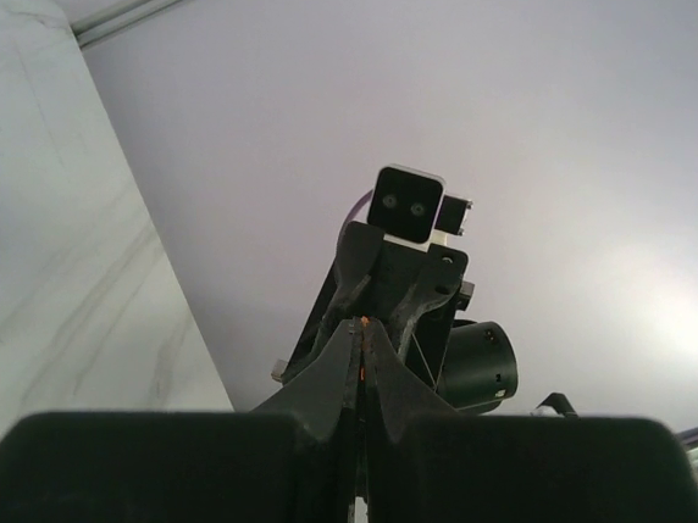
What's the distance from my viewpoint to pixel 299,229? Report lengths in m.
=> 0.749
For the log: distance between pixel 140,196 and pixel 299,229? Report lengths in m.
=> 0.243
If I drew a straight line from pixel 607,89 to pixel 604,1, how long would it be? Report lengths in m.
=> 0.129
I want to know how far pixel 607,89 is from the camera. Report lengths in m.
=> 0.715
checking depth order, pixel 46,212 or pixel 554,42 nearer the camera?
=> pixel 46,212
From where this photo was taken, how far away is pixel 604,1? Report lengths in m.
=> 0.703
